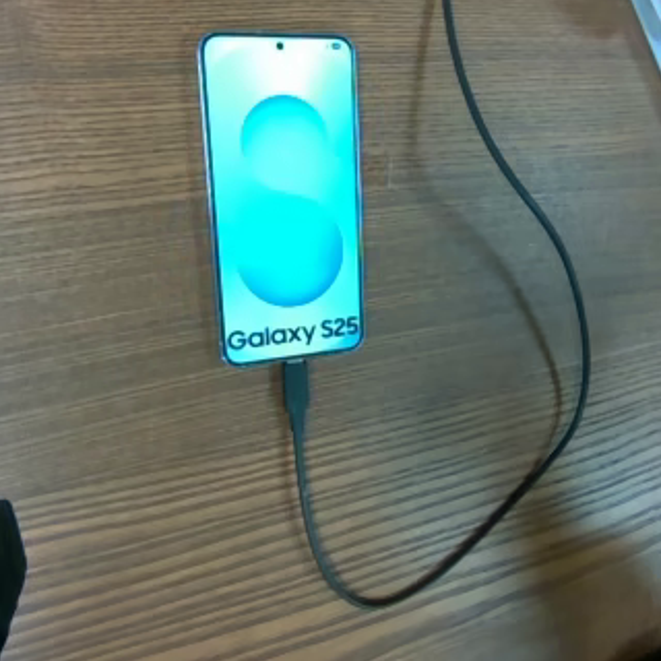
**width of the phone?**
7.0 cm

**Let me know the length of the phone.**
14.3 cm

